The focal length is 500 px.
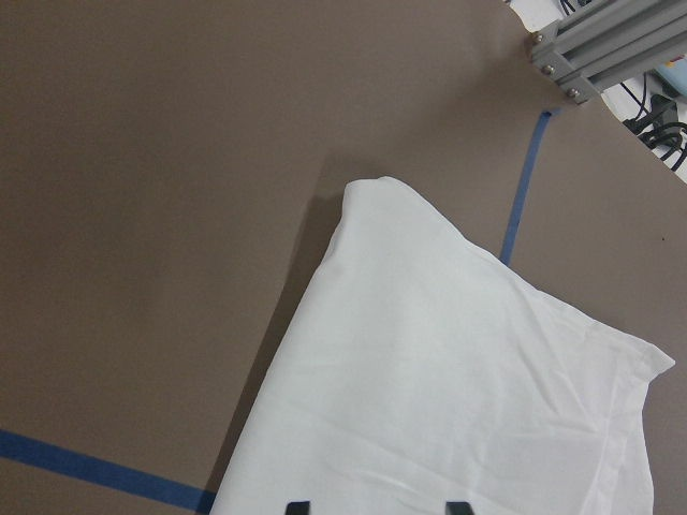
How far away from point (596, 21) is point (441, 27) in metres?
0.11

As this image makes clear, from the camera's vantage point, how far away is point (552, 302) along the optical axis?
385mm

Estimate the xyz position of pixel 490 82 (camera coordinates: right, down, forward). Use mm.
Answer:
(113, -138, 385)

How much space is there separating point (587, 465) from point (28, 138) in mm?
418

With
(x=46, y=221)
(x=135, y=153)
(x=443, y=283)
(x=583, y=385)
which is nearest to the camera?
(x=46, y=221)

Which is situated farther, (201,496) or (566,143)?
(566,143)

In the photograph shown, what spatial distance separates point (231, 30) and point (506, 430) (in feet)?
1.01

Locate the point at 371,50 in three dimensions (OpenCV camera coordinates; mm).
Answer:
(19, -140, 332)

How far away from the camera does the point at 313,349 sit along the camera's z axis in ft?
0.92

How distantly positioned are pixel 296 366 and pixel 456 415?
0.12 meters

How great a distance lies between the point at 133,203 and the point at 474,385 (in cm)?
24.0

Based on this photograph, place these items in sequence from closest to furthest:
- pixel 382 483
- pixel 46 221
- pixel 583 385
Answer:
pixel 46 221
pixel 382 483
pixel 583 385

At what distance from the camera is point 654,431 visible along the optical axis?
424mm

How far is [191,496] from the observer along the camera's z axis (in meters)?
0.24

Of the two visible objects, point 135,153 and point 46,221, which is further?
point 135,153

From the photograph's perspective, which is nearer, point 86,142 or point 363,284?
point 86,142

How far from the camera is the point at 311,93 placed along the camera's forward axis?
305 mm

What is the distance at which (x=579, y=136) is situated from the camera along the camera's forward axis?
43.1 cm

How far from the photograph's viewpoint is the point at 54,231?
22.7 centimetres

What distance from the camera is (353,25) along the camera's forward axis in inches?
12.90

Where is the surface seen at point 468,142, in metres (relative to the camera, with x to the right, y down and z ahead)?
(0.091, -0.087, 0.366)

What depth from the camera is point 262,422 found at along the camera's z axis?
26.1 centimetres

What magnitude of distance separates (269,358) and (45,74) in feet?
0.58
